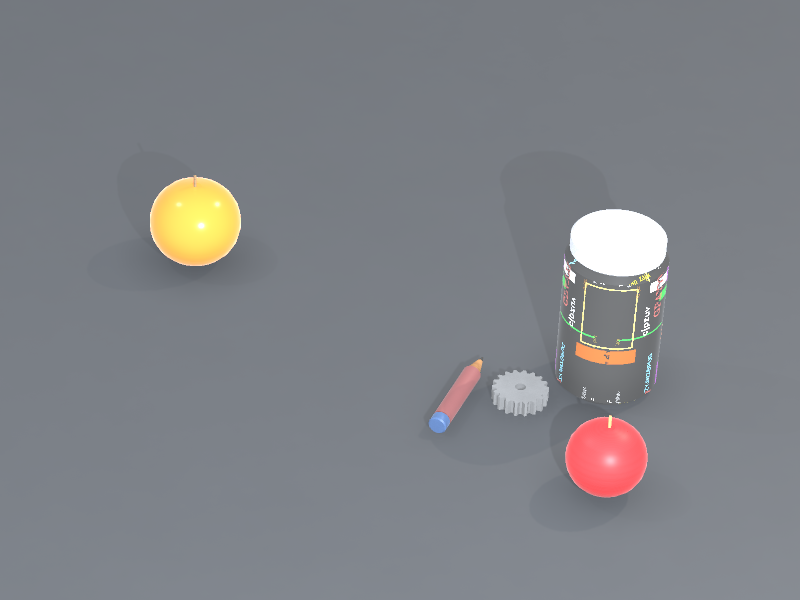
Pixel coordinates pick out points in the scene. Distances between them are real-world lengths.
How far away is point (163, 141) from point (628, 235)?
20.82 inches

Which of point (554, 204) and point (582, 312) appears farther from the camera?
point (554, 204)

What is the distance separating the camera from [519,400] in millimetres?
2219

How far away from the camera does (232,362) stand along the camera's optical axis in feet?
7.434

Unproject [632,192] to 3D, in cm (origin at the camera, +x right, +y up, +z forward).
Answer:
(20.5, 9.5, 249.4)

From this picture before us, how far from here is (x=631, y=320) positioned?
2.186 meters

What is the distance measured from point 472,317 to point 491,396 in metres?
0.111

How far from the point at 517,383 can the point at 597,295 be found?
110 mm

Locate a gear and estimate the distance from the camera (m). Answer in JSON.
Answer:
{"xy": [520, 393], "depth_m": 2.226}

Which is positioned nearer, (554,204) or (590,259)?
(590,259)

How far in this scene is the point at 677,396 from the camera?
225.1 centimetres

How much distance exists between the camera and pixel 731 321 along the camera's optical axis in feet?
7.672

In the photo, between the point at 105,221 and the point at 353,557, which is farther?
the point at 105,221

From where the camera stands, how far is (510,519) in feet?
6.947

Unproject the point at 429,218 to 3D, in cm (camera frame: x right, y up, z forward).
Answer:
(2.5, 7.0, 244.8)

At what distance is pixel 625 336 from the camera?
2194 mm

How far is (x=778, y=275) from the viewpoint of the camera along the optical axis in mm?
2396

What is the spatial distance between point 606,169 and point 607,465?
18.94 inches
